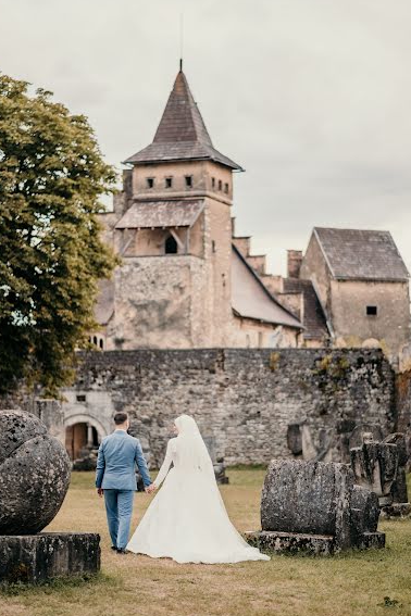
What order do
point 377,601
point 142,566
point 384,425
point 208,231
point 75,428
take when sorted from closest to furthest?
point 377,601 → point 142,566 → point 384,425 → point 75,428 → point 208,231

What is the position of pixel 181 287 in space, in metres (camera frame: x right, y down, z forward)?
(-1.17, -0.99, 65.44)

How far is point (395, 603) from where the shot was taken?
10706 mm

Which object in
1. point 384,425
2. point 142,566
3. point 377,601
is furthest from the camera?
point 384,425

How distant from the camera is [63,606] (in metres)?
10.5

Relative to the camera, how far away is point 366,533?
1463 centimetres

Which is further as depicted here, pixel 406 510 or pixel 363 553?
pixel 406 510

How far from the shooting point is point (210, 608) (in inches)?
415

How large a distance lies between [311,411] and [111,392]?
593 centimetres

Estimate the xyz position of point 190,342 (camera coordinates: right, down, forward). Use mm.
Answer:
(-692, 1641, 64493)

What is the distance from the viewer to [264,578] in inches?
483

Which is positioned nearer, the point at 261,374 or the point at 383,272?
the point at 261,374

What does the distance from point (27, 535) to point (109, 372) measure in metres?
28.8

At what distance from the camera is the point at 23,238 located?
32.8 metres

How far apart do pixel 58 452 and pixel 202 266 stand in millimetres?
55303

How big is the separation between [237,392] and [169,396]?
2032 mm

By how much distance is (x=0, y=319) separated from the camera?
106ft

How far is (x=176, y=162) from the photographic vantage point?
69.3 meters

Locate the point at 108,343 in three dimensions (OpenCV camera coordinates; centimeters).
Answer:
(-475, 175, 6673)

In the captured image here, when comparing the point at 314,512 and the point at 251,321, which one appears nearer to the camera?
the point at 314,512

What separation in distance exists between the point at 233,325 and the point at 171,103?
12421mm

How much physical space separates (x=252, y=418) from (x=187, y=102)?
35.4 meters

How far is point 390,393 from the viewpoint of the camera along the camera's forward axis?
38.7 meters
